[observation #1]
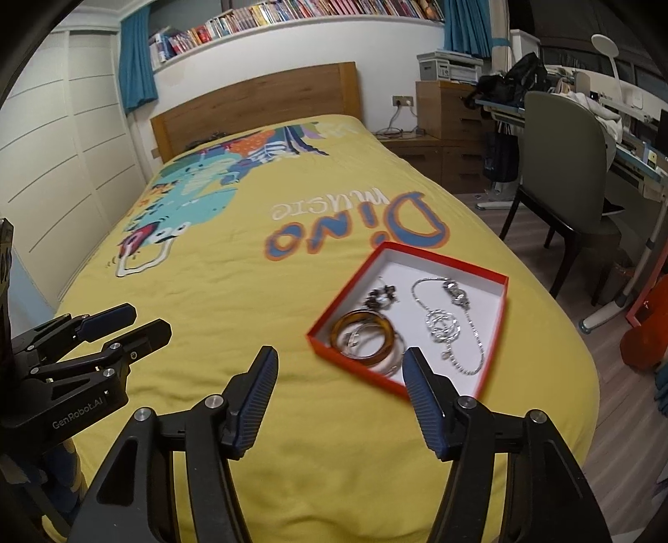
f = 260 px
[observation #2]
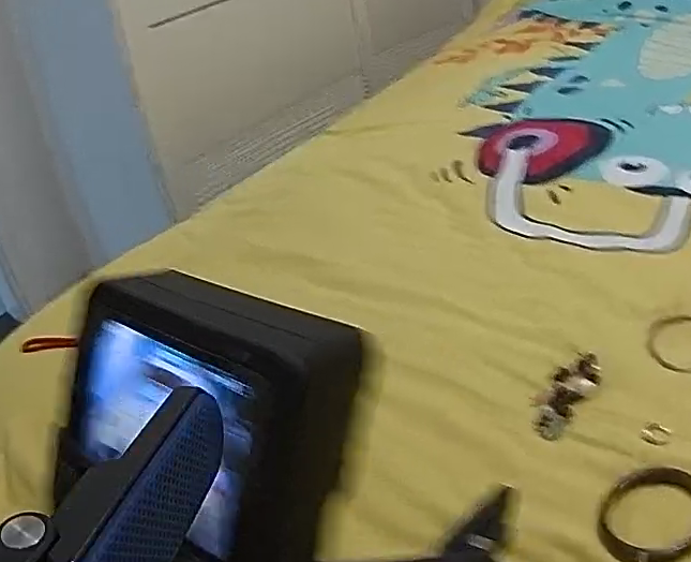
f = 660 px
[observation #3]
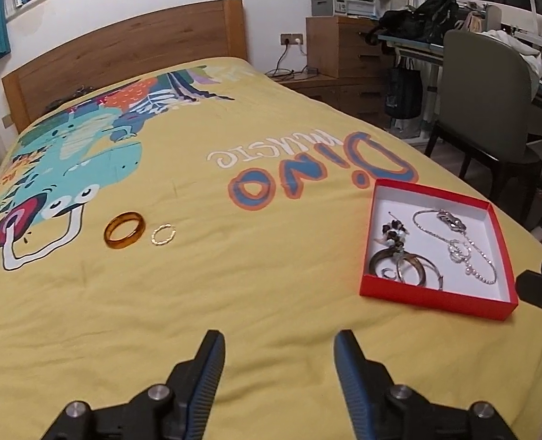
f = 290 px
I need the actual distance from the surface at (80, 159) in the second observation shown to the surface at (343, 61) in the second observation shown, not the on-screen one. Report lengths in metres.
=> 0.718 m.
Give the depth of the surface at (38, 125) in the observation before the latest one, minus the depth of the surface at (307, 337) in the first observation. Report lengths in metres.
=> 1.296 m.
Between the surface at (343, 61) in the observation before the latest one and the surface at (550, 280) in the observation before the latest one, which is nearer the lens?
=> The surface at (550, 280) in the observation before the latest one.
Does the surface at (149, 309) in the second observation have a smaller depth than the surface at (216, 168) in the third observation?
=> Yep.
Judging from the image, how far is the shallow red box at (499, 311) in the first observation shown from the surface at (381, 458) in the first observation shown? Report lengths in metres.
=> 0.235 m.
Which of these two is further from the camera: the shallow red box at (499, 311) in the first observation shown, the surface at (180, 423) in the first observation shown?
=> The shallow red box at (499, 311) in the first observation shown.
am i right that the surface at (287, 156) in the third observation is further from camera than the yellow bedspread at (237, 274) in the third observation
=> Yep.
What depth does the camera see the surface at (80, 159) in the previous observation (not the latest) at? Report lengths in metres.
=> 1.471 m.
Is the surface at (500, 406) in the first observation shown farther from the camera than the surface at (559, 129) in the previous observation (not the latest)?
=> Nope.
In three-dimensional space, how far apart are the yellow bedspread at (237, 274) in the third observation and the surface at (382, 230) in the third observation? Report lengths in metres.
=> 0.210 m.
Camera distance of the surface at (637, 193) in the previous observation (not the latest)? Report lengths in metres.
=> 0.691 m.
